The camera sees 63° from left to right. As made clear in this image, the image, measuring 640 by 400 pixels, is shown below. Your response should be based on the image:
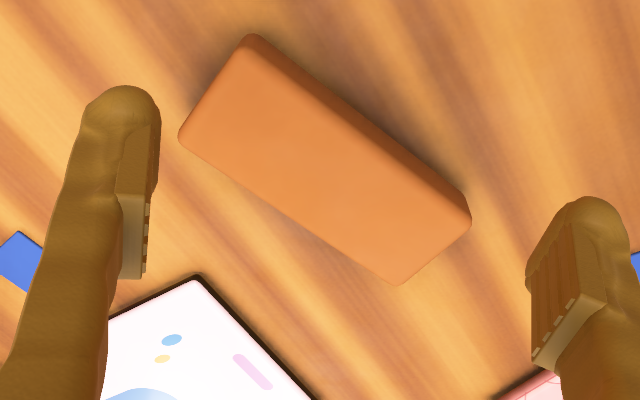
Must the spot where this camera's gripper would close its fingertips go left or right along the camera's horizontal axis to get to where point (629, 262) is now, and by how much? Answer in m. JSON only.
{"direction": "right", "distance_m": 0.061}

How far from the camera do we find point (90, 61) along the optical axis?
21.3 cm

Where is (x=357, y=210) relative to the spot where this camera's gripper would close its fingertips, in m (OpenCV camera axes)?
(0.006, 0.007, 0.078)

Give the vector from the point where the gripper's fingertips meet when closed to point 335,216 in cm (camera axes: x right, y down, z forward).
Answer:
(-0.3, 1.0, 8.0)

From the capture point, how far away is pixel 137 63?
212 millimetres

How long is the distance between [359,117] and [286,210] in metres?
0.049

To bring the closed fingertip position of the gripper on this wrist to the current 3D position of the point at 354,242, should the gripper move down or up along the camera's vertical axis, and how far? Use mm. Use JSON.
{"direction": "down", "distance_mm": 21}

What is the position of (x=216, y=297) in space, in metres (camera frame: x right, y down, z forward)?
(-0.055, 0.051, 0.273)

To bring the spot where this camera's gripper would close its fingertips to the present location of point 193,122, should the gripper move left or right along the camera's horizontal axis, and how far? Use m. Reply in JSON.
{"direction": "left", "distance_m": 0.058}

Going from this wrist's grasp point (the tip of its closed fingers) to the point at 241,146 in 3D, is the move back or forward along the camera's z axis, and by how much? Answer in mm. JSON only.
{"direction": "forward", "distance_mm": 65}

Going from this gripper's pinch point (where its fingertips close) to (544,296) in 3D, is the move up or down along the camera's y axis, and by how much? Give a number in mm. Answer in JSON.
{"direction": "down", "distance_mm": 25}

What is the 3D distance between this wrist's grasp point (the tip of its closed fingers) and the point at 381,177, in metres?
0.071

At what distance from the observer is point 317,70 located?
0.209 metres

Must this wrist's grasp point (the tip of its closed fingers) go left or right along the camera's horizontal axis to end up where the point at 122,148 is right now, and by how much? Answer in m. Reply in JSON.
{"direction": "left", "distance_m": 0.050}

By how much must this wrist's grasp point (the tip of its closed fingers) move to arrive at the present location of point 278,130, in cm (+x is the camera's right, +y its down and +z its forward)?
(-2.5, -2.3, 6.1)

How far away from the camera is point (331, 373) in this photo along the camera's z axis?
1.013ft

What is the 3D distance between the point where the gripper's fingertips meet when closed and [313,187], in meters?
0.074

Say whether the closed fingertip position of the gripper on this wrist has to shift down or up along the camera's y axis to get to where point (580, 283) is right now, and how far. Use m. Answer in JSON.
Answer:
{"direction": "down", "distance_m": 0.020}

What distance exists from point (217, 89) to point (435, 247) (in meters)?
0.111
